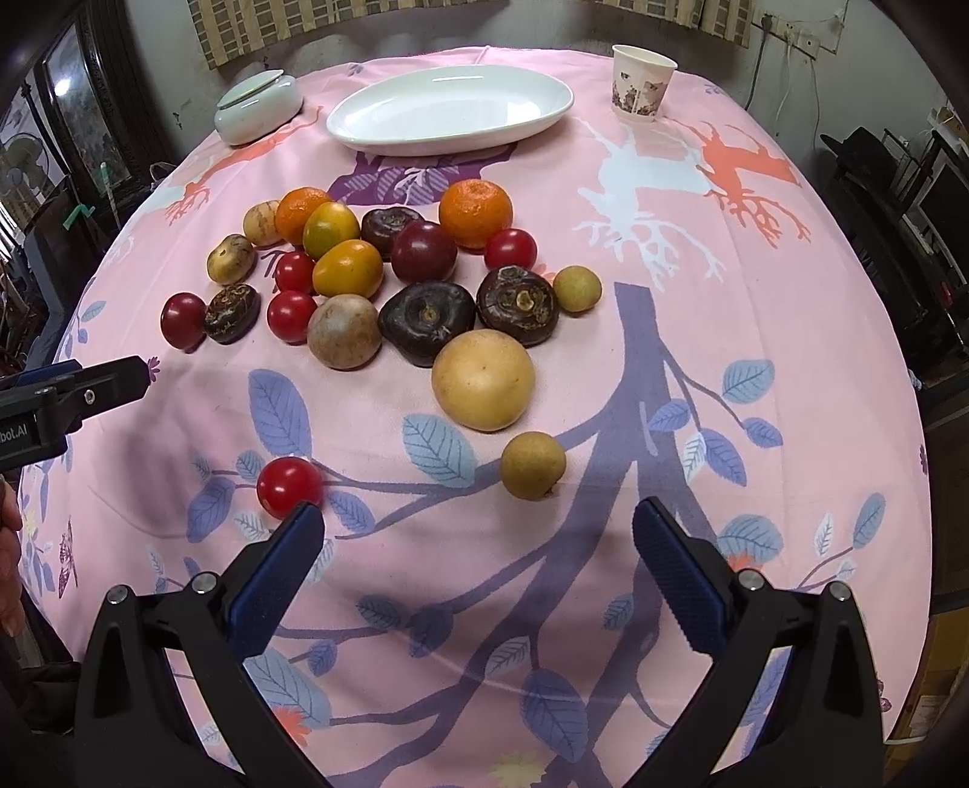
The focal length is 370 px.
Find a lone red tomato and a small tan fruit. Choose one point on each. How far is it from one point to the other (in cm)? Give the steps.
Lone red tomato: at (289, 487), depth: about 14.4 cm
Small tan fruit: at (533, 465), depth: about 14.7 cm
Gap across the image: about 10.5 cm
Depth gap = 14.7 - 14.4 = 0.3 cm
Straight-line distance = sqrt(gap across the image^2 + depth gap^2) = sqrt(10.5^2 + 0.3^2) = 10.5 cm
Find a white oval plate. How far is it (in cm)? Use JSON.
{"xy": [451, 109], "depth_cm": 31.9}
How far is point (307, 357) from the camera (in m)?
0.199
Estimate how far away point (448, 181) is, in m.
0.259
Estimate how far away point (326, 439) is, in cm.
17.8
